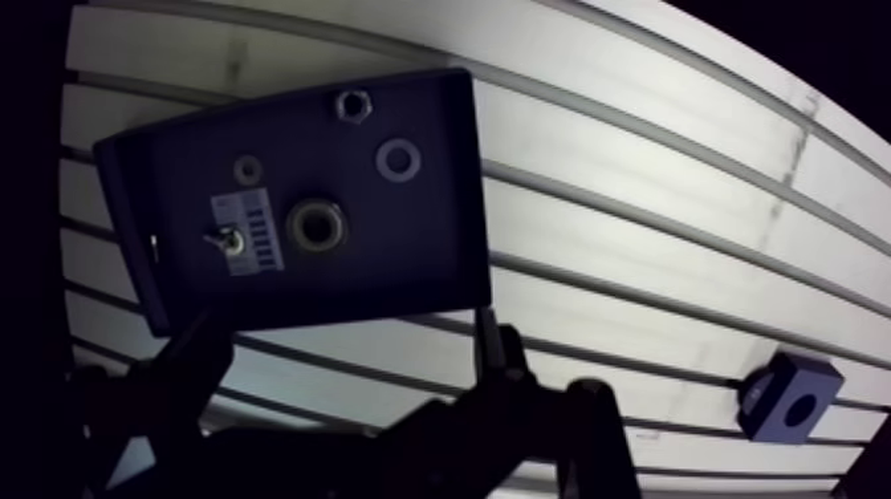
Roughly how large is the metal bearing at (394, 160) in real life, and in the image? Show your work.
Physical span: about 2.3 cm
Edge pixels: (375, 160), (420, 160)
Apparent span = 420 - 375 = 45 px
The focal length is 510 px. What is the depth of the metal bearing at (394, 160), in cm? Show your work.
Distance from the camera = focal length * physical span / apparent span = 510 * 2.3 / 45 = 26.1 cm
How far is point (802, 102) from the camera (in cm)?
25.5
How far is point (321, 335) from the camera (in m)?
0.31
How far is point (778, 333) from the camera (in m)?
0.33
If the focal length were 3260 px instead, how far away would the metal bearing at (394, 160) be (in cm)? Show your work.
Distance from the camera = focal length * physical span / apparent span = 3260 * 2.3 / 45 = 166.6 cm
